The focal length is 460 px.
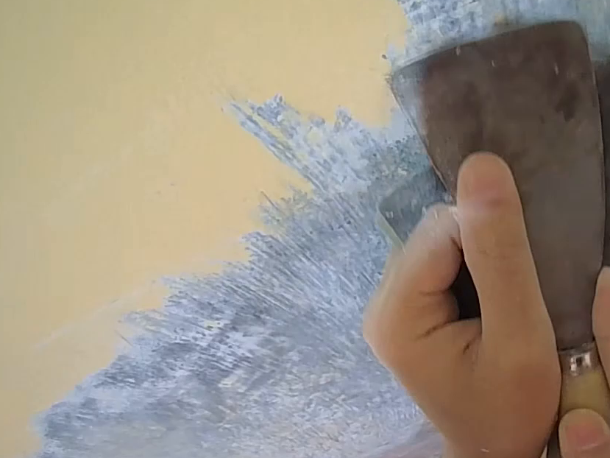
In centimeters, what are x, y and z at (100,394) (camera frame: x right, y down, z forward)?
(-14.0, 9.5, 26.1)

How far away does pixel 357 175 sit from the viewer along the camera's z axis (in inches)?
7.34

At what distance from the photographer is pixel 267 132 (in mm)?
162

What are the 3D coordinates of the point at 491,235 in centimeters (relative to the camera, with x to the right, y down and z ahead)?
(5.8, 0.1, 13.4)

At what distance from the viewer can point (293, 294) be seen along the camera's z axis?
23.7 cm

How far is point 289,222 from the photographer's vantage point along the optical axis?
0.198 m

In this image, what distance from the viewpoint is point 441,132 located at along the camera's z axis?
0.491ft

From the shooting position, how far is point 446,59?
14.5 cm

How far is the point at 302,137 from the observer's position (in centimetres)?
16.7

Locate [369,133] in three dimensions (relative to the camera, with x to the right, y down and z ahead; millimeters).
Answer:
(23, -37, 173)

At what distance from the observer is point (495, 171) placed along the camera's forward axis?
0.139 m

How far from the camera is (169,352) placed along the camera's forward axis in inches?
9.82
